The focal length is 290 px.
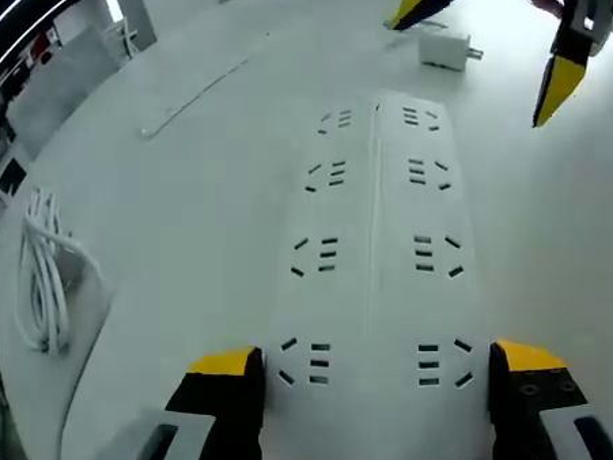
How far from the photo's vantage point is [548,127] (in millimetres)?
161

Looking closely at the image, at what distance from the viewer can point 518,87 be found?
0.19 m

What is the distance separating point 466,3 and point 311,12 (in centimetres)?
29.9

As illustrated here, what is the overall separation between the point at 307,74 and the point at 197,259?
0.21 metres

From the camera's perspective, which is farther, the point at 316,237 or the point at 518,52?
the point at 518,52

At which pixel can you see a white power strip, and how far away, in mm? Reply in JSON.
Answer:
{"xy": [377, 245], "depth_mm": 113}

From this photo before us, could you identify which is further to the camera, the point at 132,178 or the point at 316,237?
the point at 132,178

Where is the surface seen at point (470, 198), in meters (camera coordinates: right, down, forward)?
(0.096, -0.019, 0.149)

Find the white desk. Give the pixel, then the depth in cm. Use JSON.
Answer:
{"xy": [601, 245], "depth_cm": 10.5}

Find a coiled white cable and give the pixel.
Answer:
(44,272)

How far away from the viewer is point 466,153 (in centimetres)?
16.7

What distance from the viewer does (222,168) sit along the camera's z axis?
216mm

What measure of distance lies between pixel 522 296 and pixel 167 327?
0.20 m

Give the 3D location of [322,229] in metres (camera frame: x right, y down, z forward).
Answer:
(0.007, 0.000, 0.128)

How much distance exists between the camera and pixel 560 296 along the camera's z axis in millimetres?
104

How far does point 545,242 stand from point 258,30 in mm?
501

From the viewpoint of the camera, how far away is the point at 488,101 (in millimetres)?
190

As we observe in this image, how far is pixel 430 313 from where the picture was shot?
0.10 metres

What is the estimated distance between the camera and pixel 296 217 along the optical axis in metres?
0.14

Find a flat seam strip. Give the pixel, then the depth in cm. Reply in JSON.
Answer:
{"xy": [185, 102], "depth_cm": 30.5}

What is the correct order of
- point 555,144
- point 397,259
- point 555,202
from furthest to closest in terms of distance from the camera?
point 555,144, point 555,202, point 397,259

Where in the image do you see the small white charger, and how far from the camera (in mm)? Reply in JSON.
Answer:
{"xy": [445, 48], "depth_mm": 212}
